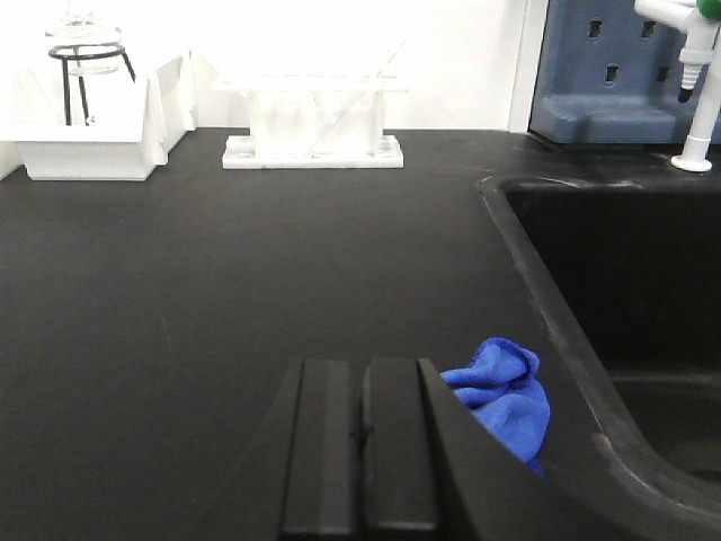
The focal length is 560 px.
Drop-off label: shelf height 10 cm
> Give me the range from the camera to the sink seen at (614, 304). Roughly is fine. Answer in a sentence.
It's 734 mm away.
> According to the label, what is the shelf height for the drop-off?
The shelf height is 10 cm.
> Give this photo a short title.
Lab Bench Beside a Sink
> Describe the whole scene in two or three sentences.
A gripper reaches over a dark, mostly bare countertop with a crumpled blue cloth lying on it. A black sink is set into the right side, with a white fixture standing behind it. White objects line the back of the counter, including a tray-like piece on the left with a dark stand in it.
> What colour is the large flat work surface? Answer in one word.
Black
